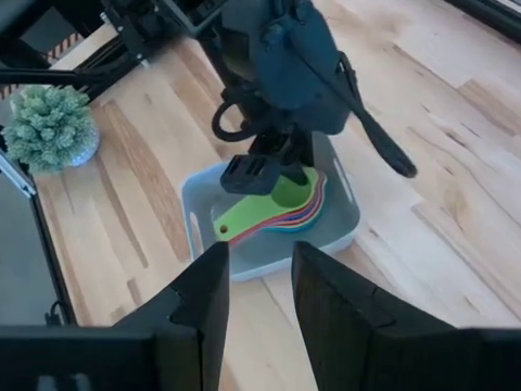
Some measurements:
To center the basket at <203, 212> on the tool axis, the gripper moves 4 cm left and 13 cm down.
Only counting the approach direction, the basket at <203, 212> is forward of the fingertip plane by 34 cm.
